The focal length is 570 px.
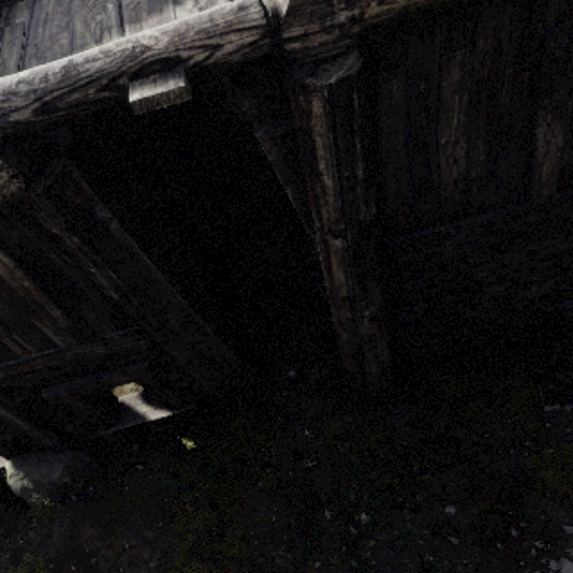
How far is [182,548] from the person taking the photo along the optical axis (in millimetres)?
6533

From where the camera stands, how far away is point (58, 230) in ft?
15.5

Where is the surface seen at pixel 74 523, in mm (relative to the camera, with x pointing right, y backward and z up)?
(-2739, -6973, -3056)

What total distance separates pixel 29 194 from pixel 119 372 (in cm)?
267

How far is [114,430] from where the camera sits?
23.8ft

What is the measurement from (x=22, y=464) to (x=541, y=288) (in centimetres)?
672

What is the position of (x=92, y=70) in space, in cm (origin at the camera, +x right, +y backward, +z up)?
(-137, -390, 151)

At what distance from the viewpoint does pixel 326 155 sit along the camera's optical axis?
15.1ft

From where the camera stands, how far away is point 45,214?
15.1 ft

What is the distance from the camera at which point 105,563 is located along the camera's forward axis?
6.57 m

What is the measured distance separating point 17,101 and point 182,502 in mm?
5028

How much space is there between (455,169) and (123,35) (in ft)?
9.85

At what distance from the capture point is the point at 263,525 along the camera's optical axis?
259 inches

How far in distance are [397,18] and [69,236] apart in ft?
9.99

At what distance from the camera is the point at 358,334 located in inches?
245

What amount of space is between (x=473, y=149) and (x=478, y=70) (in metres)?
0.72

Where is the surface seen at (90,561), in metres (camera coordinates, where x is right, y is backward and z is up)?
(-2.40, -6.62, -3.35)

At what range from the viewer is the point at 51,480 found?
23.8 feet
